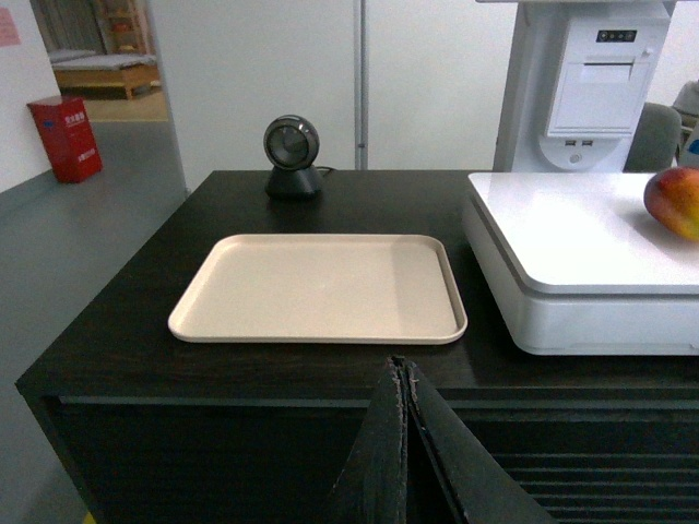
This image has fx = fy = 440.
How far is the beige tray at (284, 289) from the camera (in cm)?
49.1
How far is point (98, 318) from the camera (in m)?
0.466
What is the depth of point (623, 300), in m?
0.365
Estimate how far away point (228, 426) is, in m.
0.406
